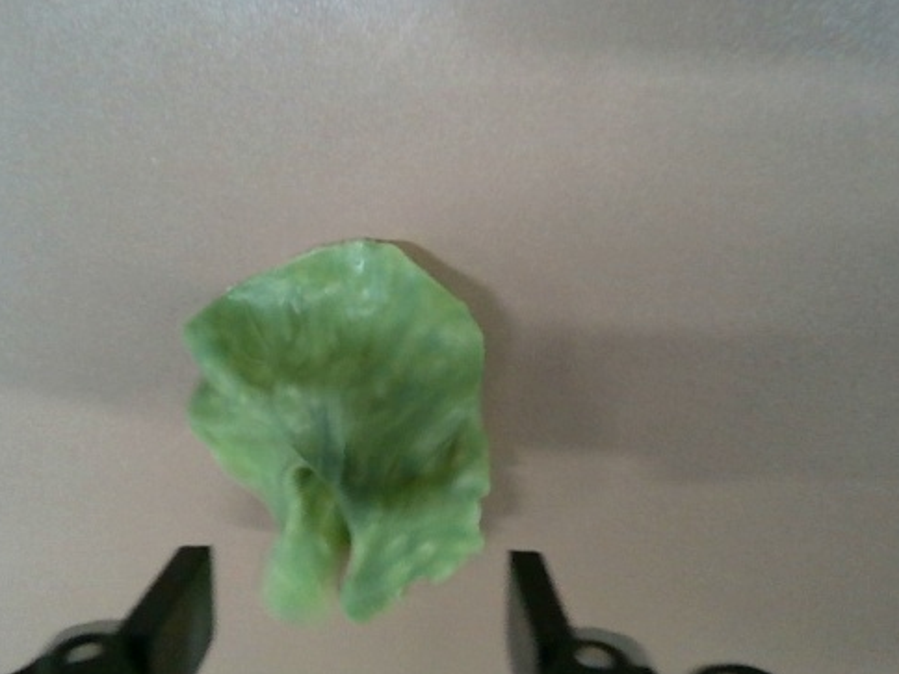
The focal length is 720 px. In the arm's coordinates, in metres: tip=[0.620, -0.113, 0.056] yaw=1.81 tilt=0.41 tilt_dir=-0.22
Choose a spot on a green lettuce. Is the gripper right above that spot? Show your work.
Green lettuce: pixel (335, 405)
Spot straight below the gripper: (389, 507)
Error right in the picture ~ -0.015 m
Error up in the picture ~ 0.026 m
Picture right, in the arm's axes = (cos(yaw), sin(yaw)) = (cos(1.81), sin(1.81)) = (-0.237, 0.972)
Picture up, in the arm's axes = (-sin(yaw), cos(yaw)) = (-0.972, -0.237)
Move = error right * picture right + error up * picture up = -0.015 * (-0.237, 0.972) + 0.026 * (-0.972, -0.237) = (-0.022, -0.021) m
Goal = tip + move = (0.620, -0.113) + (-0.022, -0.021) = (0.598, -0.134) m
Length of the move = sqrt((-0.022)**2 + (-0.021)**2) = 0.030 m
Lined up (within 0.02 m)? 0.030 >= 0.02, so no
